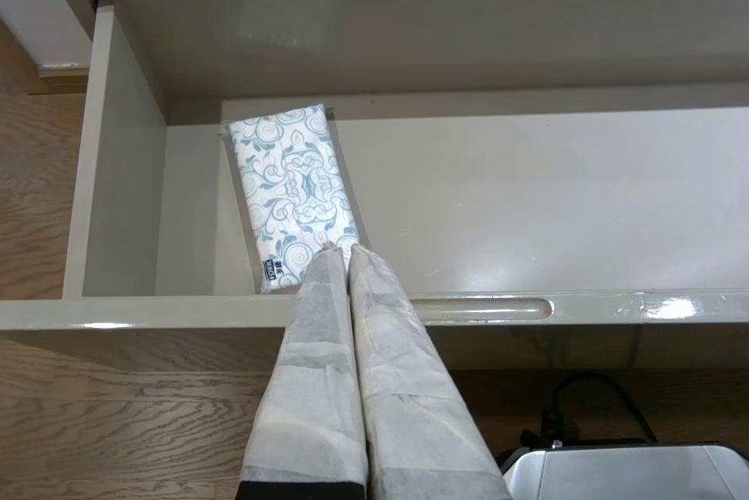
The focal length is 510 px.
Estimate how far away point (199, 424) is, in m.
0.90
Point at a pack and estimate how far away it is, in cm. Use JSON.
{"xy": [294, 192], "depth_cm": 52.5}
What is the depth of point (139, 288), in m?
0.50
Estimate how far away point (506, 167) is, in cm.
55.7
